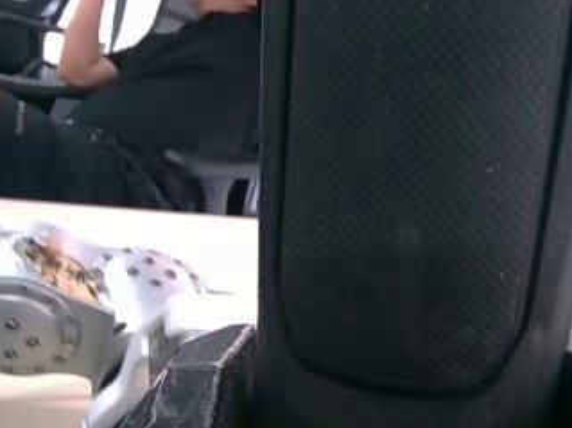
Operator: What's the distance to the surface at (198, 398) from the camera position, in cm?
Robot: 7.1 centimetres
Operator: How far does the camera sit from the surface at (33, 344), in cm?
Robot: 28.5 centimetres
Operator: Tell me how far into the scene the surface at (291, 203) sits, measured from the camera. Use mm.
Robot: 66 millimetres
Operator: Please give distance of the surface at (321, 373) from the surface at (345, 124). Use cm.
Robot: 2.4 centimetres
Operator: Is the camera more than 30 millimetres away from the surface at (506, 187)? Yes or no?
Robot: yes
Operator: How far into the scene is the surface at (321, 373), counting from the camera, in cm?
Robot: 6.8 centimetres
